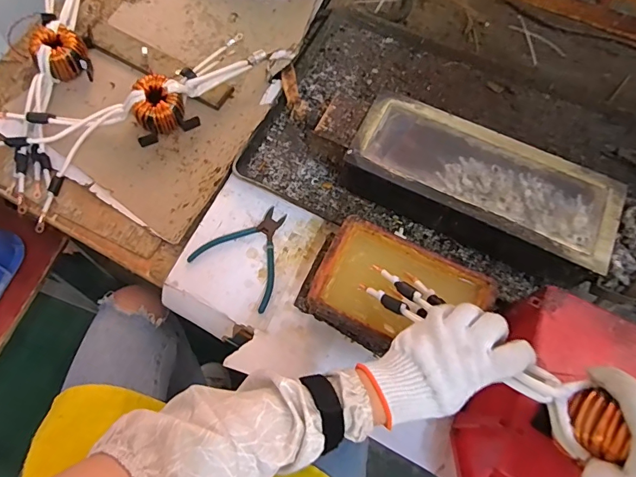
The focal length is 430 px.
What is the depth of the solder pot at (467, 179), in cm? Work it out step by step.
Edge pixels: (354, 137), (615, 245)
Actual size ≈ 39.3 cm
Size in the image = √((615 - 354)² + (245 - 137)²) = 282 px
Distance from the camera = focal length · actual size / size in the image = 430 · 39.3 / 282 = 59.9 cm
